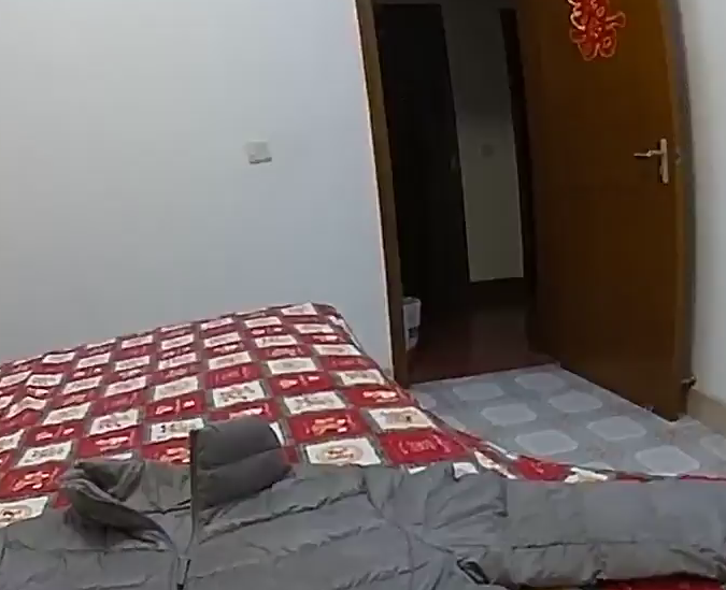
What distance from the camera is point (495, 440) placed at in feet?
6.982

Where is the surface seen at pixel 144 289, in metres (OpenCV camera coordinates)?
(-0.807, -0.045, 2.384)

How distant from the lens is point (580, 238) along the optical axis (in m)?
2.664

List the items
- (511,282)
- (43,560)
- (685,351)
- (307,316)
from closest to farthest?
(43,560) → (307,316) → (685,351) → (511,282)

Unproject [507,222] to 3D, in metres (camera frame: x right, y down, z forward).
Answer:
(0.983, -0.528, 4.492)

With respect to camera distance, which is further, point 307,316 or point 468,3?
point 468,3

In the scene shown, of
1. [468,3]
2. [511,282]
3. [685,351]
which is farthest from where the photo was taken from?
[511,282]

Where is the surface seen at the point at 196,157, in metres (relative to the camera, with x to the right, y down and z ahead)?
(-0.601, -0.535, 2.379)

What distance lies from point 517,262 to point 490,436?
2.572 meters

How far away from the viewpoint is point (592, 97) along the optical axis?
2398 millimetres

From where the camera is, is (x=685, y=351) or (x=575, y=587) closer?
(x=575, y=587)

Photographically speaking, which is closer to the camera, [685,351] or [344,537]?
[344,537]

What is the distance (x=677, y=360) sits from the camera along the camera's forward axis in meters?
2.171

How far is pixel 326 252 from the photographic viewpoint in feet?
8.384

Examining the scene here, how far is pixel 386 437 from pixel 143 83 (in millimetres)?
2002

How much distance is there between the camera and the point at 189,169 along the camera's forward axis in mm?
2379

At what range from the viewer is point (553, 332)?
2.978 meters

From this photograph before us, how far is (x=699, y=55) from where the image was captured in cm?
192.2

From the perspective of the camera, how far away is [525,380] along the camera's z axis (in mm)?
2747

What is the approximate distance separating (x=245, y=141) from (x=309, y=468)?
196.8 cm

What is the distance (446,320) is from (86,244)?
7.159ft

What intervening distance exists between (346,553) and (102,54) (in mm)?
2296

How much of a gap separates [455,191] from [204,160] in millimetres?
2176
